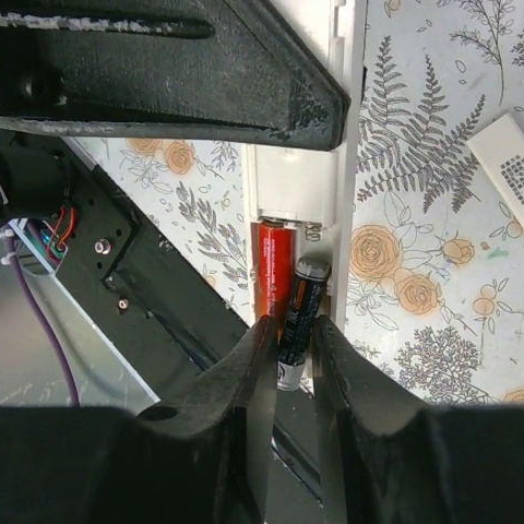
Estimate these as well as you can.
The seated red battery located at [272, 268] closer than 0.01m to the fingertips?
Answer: no
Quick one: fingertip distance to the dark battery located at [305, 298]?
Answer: 0.016m
